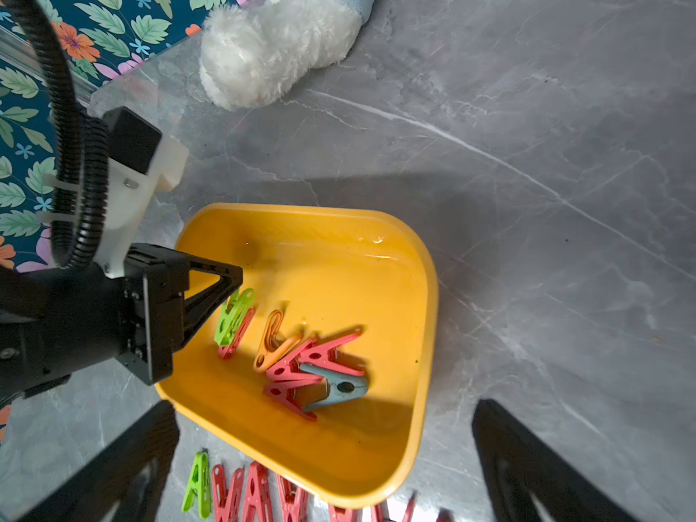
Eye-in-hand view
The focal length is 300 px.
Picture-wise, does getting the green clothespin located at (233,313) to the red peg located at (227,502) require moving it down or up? Down.
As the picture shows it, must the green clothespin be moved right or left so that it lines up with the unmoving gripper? Right.
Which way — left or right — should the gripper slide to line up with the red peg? Left.
